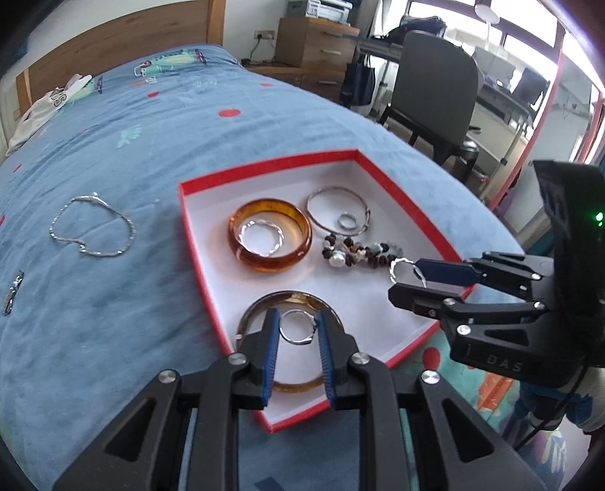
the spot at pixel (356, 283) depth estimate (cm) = 19.4
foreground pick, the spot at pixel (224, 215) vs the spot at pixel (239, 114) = spot at pixel (224, 215)
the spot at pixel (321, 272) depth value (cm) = 19.4
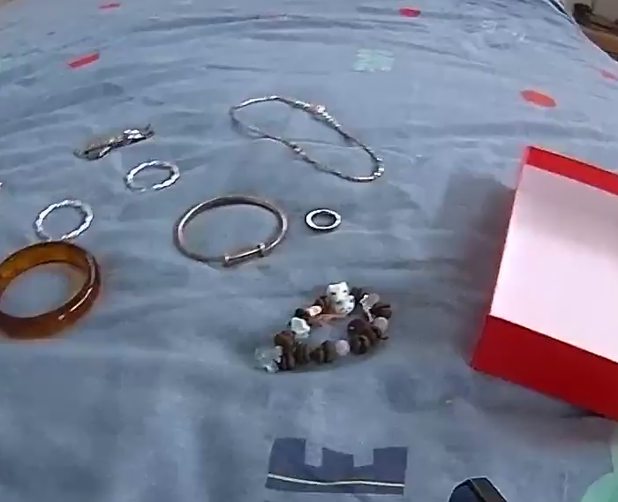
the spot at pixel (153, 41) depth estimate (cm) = 66.9
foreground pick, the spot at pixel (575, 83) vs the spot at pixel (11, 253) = spot at pixel (11, 253)
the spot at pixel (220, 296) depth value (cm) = 29.9
